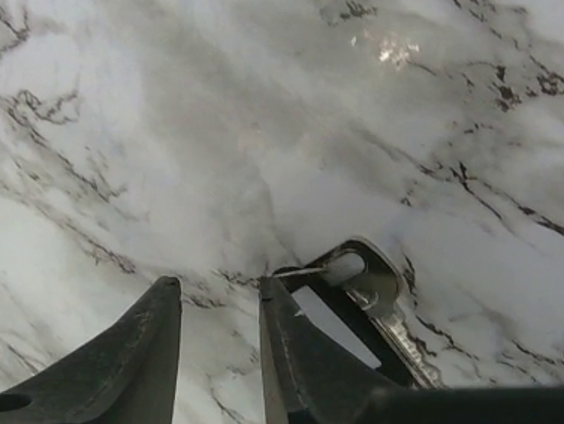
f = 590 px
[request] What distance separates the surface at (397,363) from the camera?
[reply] 16.0 centimetres
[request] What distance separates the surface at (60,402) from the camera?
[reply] 7.2 centimetres
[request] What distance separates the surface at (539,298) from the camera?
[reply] 13.4 centimetres
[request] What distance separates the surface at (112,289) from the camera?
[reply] 20.7 centimetres
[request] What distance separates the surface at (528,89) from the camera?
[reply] 11.6 centimetres
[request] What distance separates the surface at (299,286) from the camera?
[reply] 16.3 centimetres
